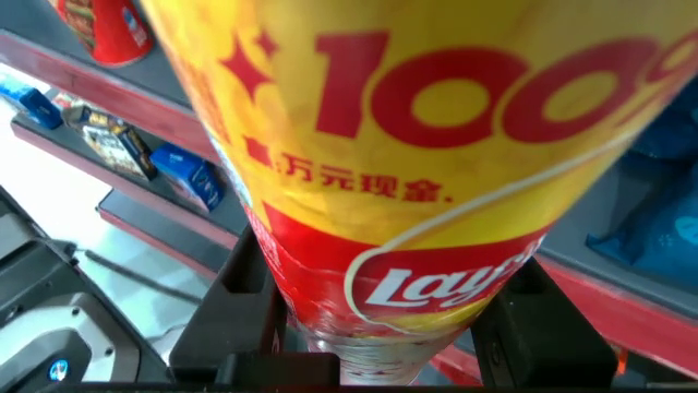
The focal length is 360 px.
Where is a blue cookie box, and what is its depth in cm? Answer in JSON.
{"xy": [188, 170], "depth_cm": 65.1}
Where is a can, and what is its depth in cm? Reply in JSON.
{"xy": [418, 121], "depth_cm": 3.9}
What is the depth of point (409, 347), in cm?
8.9
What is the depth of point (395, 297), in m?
0.067
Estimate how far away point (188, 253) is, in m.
1.142
